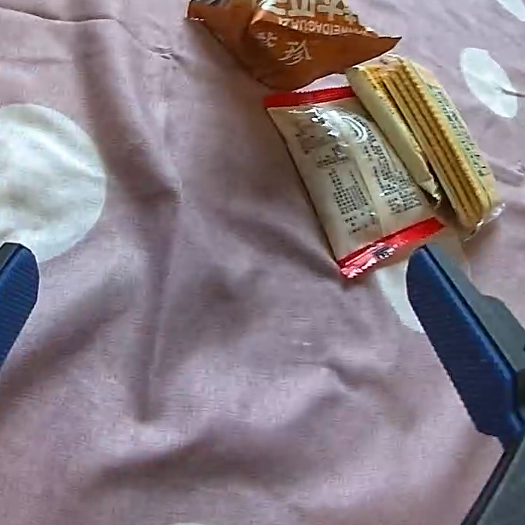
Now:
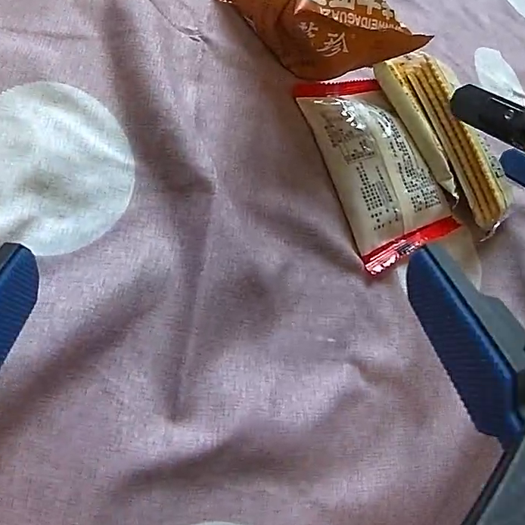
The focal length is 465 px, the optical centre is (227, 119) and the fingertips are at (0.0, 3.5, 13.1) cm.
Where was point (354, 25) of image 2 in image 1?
[315, 32]
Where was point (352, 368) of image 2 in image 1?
[329, 372]
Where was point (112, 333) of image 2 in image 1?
[83, 336]
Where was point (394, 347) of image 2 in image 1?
[375, 350]
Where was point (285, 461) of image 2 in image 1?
[258, 463]
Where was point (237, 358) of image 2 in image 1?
[207, 361]
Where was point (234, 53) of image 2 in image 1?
[205, 68]
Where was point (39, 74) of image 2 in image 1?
[16, 97]
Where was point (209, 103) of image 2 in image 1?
[179, 117]
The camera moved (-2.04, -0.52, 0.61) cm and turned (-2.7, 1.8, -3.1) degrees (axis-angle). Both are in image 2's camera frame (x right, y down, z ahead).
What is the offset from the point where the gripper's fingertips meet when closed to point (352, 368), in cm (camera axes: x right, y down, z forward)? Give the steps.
Same point in image 1: (329, 372)
Lens distortion: too large to triangulate
Depth ≈ 16.4 cm
Right of the camera ≈ 5.1 cm
Down from the camera ≈ 10.1 cm
From the fingertips = (right, down, depth) − fingertips = (5.1, 10.1, 16.4) − (0.0, 3.5, 13.1) = (5.1, 6.6, 3.3) cm
Would closing now pinch that exact spot? no
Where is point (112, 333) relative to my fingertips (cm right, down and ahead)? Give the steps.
Same point in image 1: (83, 336)
Lens distortion: too large to triangulate
Depth ≈ 13.8 cm
Right of the camera ≈ -3.8 cm
Down from the camera ≈ 7.0 cm
From the fingertips = (right, down, depth) − fingertips = (-3.8, 7.0, 13.8) − (0.0, 3.5, 13.1) = (-3.8, 3.5, 0.7) cm
Would closing now pinch that exact spot? no
